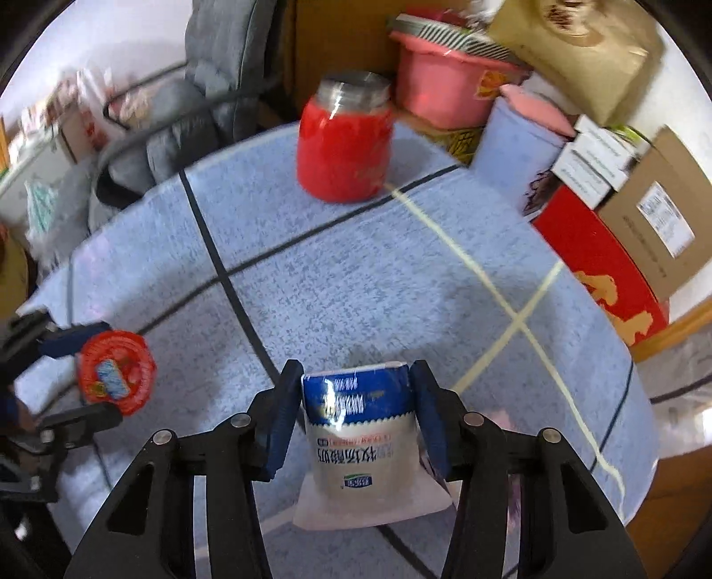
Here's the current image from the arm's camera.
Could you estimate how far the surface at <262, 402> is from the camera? About 3.4 inches.
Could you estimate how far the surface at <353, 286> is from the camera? About 7.4 inches.
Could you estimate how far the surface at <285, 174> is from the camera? About 9.3 inches.
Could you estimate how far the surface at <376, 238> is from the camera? About 8.3 inches.
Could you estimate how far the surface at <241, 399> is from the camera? About 5.8 inches.
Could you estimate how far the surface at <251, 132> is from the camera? About 13.1 inches.
